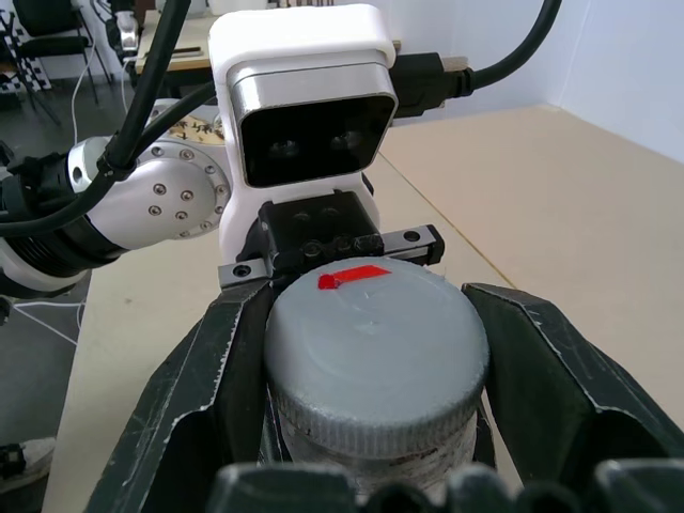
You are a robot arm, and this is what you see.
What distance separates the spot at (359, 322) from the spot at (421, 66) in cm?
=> 8.3 centimetres
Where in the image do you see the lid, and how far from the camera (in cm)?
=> (374, 358), 8.3 centimetres
